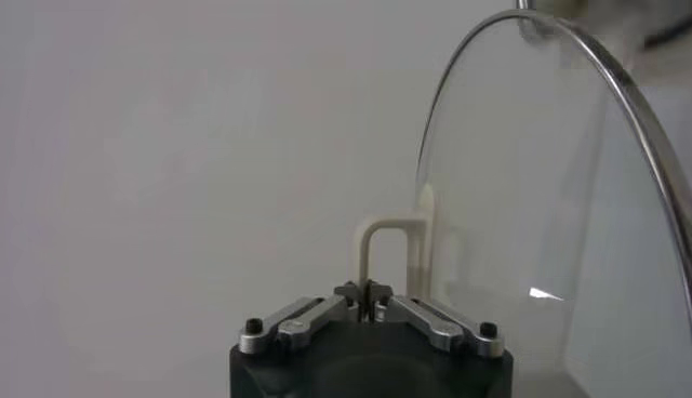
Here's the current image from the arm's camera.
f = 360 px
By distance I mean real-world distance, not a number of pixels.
| direct distance point x=160, y=122–point x=151, y=331 | 39.0 cm. |
| distance camera to point x=151, y=331 | 67.0 cm. |
| sensor-to-point x=7, y=279 distance | 68.0 cm. |
| depth of point x=96, y=107 | 60.9 cm. |
| depth offset point x=110, y=277 relative to point x=295, y=52 | 9.3 cm. |
